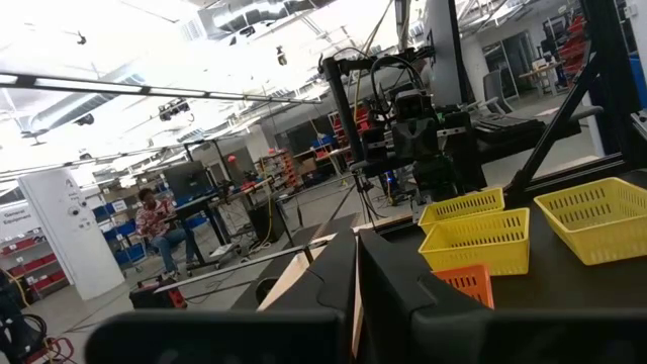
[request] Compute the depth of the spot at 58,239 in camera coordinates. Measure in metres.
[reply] Around 3.767 m.
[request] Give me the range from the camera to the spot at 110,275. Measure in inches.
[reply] Around 159.5 in.
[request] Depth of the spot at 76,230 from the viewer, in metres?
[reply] Around 3.906 m.
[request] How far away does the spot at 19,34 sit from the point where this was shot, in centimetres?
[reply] Around 271.9 cm.
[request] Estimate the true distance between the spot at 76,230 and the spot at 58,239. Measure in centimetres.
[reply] Around 19.5 cm.
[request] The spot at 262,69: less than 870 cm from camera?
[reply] Yep.
